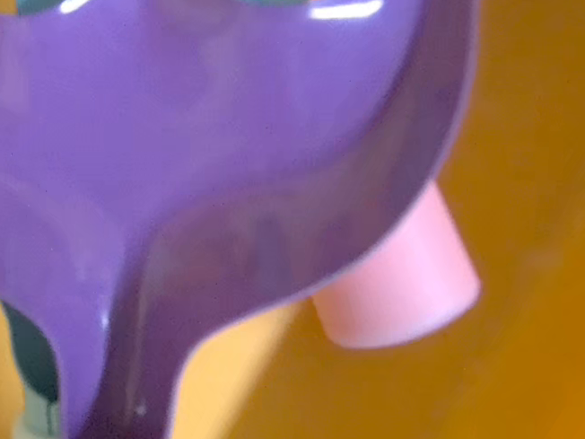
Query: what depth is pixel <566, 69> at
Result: approx. 6 inches
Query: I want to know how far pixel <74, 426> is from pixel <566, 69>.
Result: approx. 5 inches
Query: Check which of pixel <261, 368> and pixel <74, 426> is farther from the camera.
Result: pixel <261, 368>
